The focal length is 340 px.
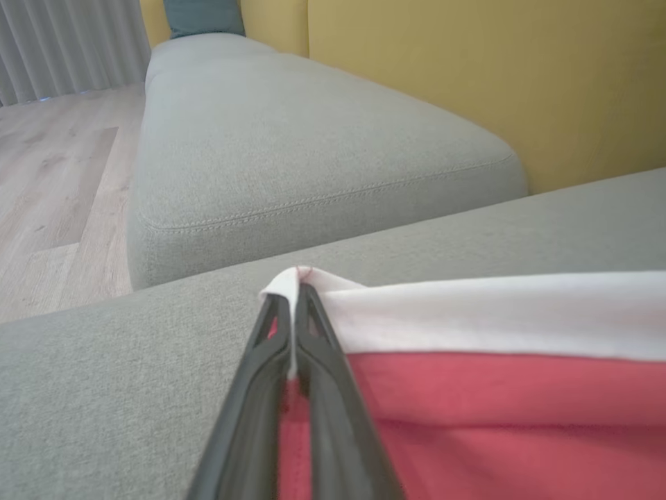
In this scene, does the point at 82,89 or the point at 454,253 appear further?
the point at 82,89

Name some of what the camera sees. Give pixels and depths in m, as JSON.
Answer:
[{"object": "yellow backrest", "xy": [540, 83], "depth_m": 0.515}]

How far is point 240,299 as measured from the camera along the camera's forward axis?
0.686 feet

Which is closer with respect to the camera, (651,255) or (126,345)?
(126,345)

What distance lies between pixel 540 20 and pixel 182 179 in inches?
20.67

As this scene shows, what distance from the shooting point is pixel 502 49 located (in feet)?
1.82

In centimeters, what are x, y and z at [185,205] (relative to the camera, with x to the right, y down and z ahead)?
(-16.6, -5.0, 36.9)

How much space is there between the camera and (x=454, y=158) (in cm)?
46.6

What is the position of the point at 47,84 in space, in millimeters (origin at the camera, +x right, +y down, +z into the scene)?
(-2342, -1380, 2511)

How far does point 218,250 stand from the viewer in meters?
0.36

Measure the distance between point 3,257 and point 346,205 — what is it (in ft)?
3.40

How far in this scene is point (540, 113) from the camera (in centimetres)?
52.5

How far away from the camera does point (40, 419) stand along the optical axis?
138 millimetres

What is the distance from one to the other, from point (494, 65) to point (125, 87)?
3096 mm

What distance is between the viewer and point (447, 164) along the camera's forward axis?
0.46 m

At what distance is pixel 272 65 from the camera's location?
92.6cm

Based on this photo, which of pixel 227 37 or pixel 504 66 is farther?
pixel 227 37

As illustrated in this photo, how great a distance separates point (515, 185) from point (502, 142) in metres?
0.07
